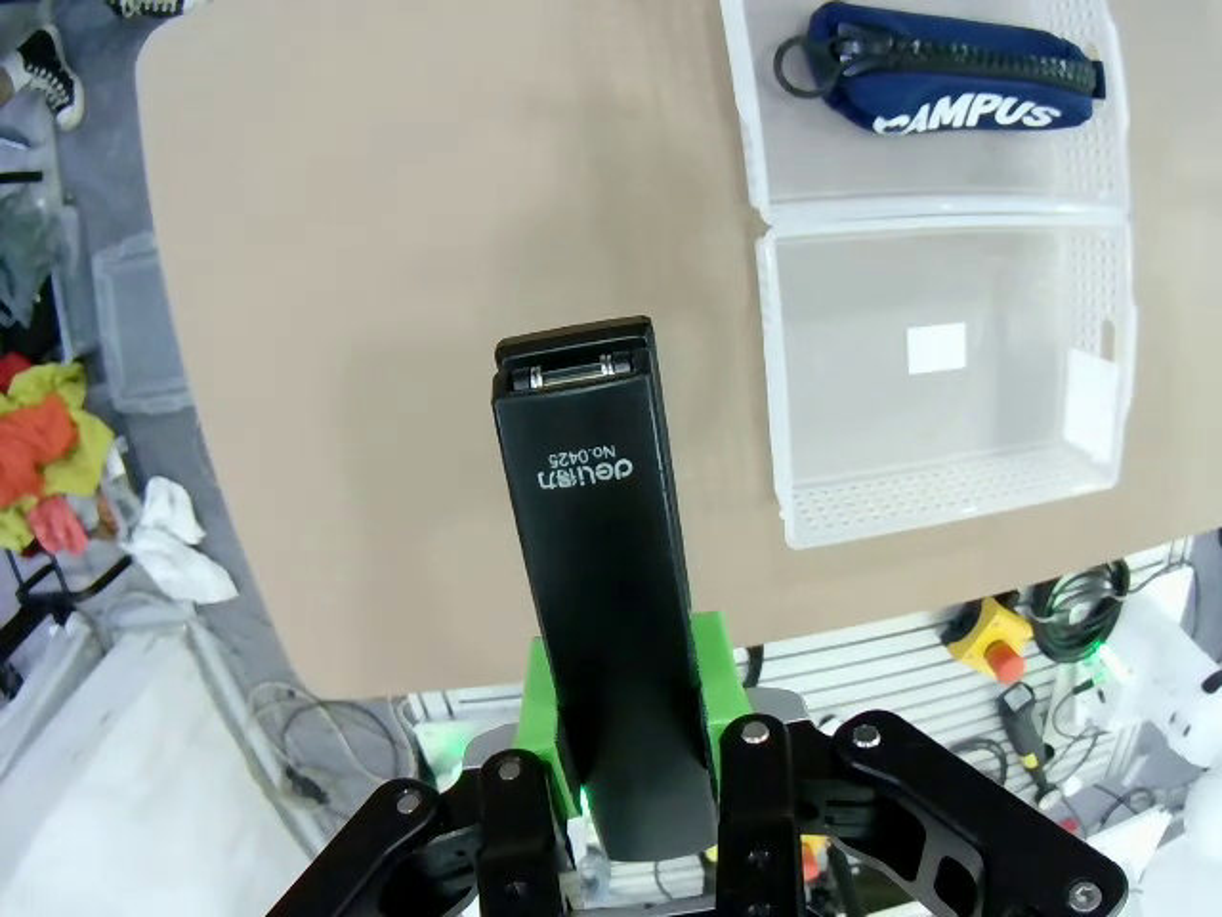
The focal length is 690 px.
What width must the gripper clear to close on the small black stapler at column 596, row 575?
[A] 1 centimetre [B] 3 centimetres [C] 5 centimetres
B
